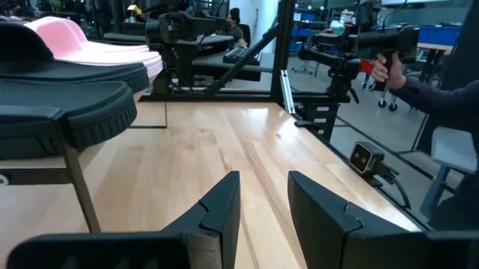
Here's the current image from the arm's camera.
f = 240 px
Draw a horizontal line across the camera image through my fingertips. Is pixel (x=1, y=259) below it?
yes
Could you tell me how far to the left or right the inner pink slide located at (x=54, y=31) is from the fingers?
left 9.9 inches
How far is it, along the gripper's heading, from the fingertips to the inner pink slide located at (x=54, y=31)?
roughly 9.4 inches
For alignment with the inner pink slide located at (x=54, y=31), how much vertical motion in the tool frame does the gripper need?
up 3.1 inches
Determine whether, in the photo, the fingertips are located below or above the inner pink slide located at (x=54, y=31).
below
